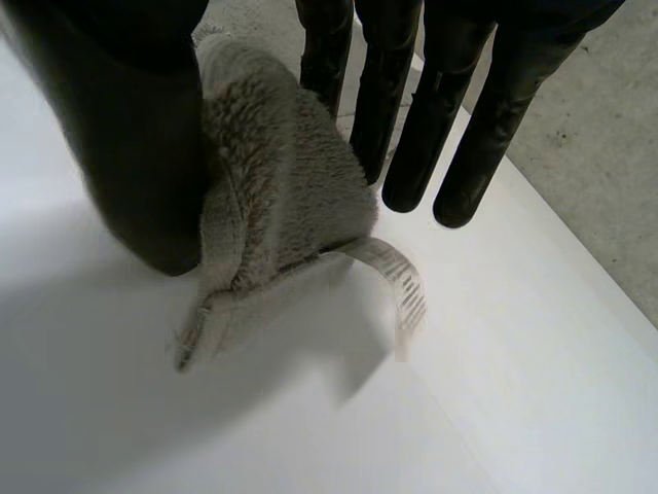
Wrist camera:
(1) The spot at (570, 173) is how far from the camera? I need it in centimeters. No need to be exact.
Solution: It's roughly 60 centimeters from the lens.
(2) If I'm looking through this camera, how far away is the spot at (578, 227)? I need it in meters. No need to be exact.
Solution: I'd say 0.61 meters.
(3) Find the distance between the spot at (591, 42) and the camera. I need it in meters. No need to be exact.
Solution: The spot at (591, 42) sits about 0.55 meters away.
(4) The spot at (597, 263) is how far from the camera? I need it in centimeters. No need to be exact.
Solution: 57 centimeters or so.
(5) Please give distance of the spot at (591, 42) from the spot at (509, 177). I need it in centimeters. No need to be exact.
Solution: They're about 21 centimeters apart.
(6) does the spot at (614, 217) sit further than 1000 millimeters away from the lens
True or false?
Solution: false
